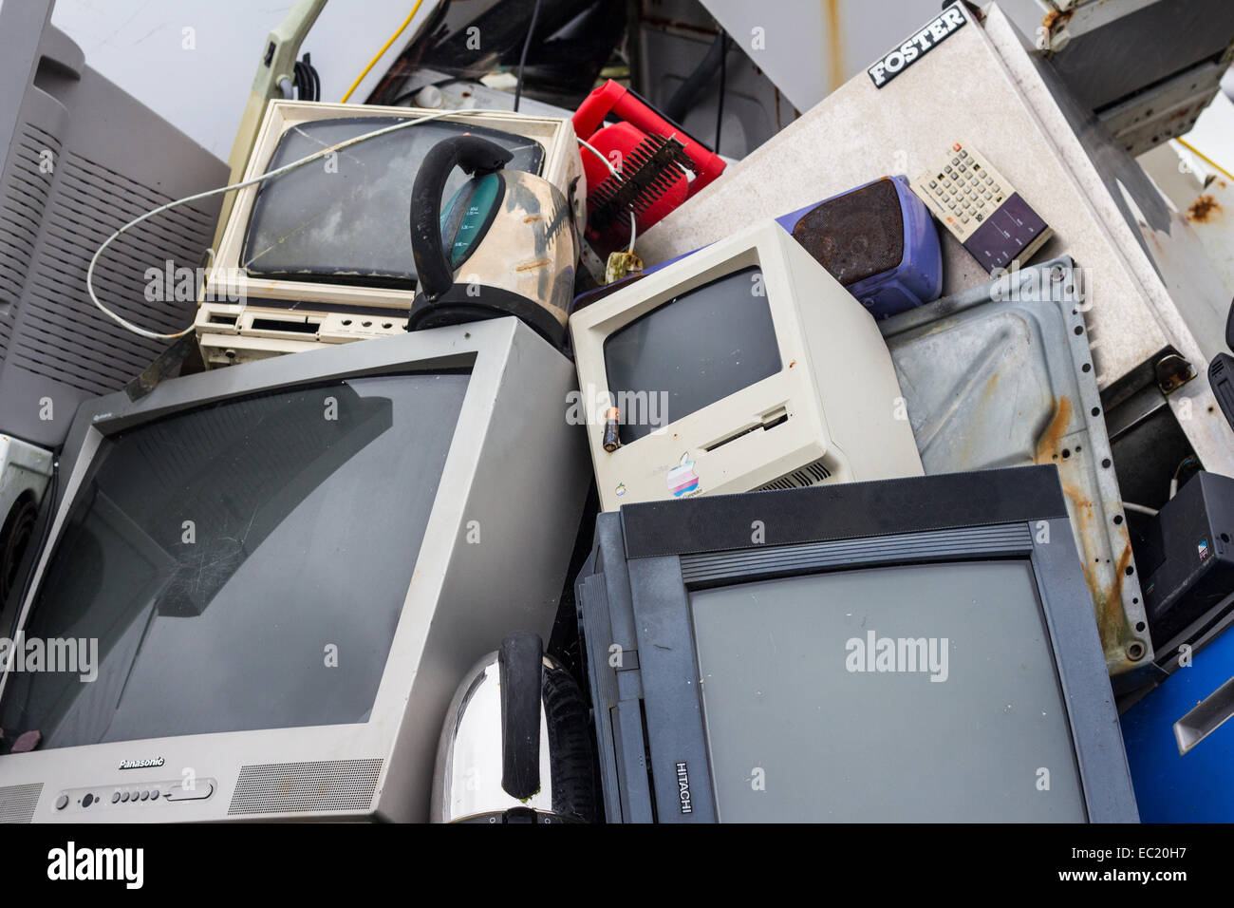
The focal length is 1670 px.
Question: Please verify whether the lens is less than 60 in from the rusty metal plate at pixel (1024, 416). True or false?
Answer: false

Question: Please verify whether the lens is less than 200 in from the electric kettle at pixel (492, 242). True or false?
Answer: true

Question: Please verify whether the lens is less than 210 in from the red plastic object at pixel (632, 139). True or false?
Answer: true

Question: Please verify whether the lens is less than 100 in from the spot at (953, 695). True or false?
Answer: true

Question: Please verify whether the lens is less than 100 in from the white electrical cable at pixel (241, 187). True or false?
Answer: true

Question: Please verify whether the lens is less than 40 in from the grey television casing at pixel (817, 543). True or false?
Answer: false

